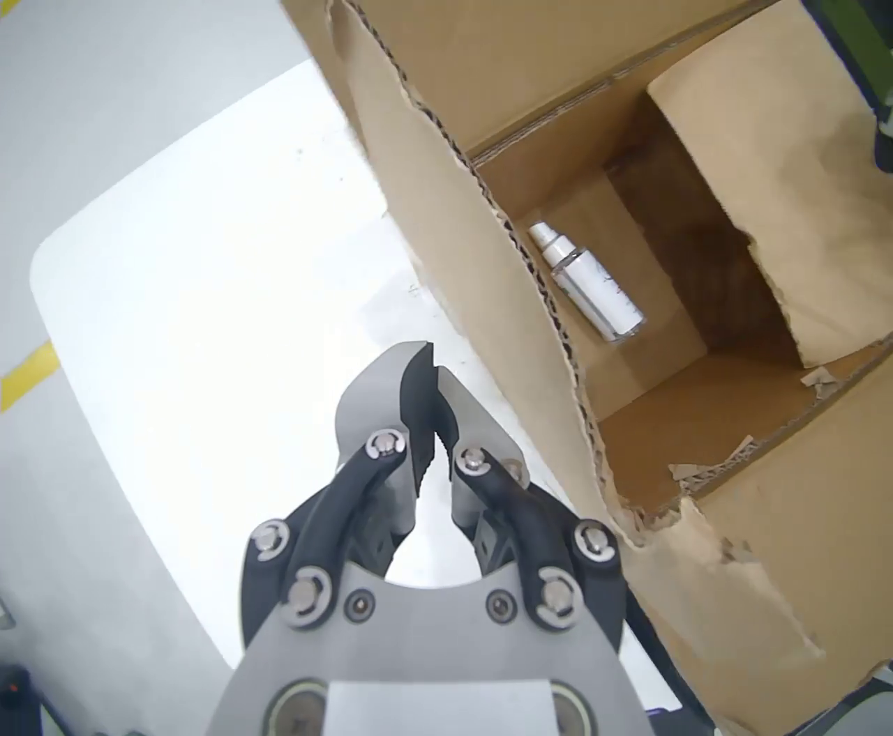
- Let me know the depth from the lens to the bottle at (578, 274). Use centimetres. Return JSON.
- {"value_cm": 30.3}
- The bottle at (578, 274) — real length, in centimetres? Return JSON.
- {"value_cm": 13.9}
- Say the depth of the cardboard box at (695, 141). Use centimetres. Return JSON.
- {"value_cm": 20.5}
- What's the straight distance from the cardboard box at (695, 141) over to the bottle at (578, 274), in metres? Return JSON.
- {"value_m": 0.124}
